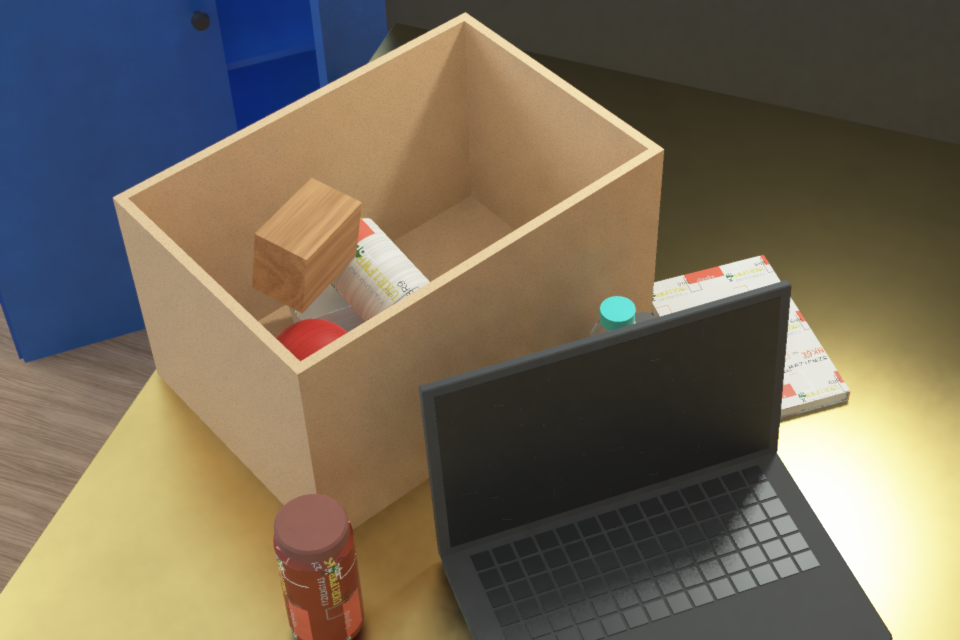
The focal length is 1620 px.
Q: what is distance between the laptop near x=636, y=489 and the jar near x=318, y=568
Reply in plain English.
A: 1.0 ft
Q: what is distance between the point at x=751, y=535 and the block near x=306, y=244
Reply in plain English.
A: 1.4 ft
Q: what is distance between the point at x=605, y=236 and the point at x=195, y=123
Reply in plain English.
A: 4.1 ft
